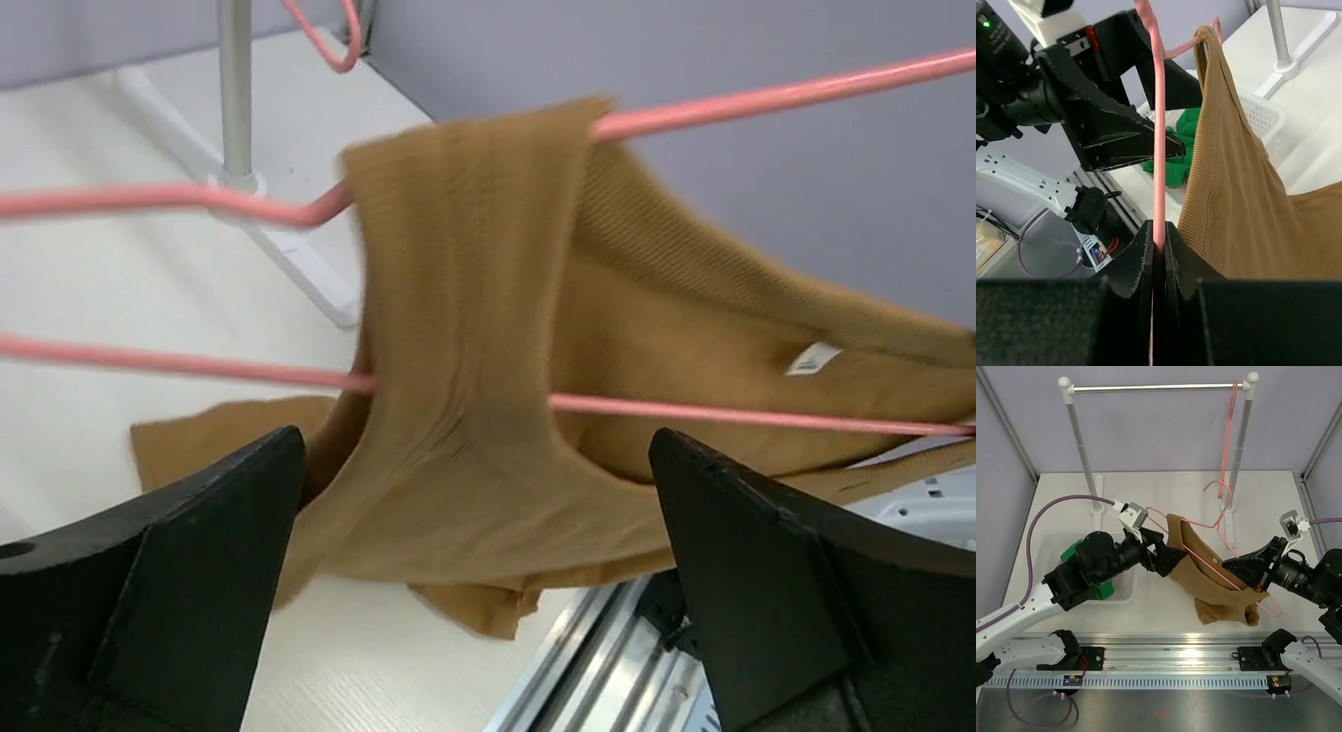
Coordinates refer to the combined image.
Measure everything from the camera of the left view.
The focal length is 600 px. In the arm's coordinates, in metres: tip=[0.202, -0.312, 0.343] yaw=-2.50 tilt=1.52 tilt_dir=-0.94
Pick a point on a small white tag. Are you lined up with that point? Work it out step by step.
Small white tag: pixel (811, 362)
Where the gripper would land if it went straight down: (319, 677)
Gap right in the image: about 0.101 m
Gap up in the image: about 0.040 m
Image right, in the arm's axes = (cos(yaw), sin(yaw)) = (cos(-2.50), sin(-2.50)) = (-0.801, -0.598)
Image up, in the arm's axes = (-sin(yaw), cos(yaw)) = (0.598, -0.801)
Move = gap right * image right + gap up * image up = 0.101 * (-0.801, -0.598) + 0.040 * (0.598, -0.801) = (-0.057, -0.092) m
New position = tip + move = (0.202, -0.312) + (-0.057, -0.092) = (0.145, -0.404) m
Distance to move = sqrt((-0.057)^2 + (-0.092)^2) = 0.108 m
Lined up (within 0.02 m)? 0.108 >= 0.02, so no
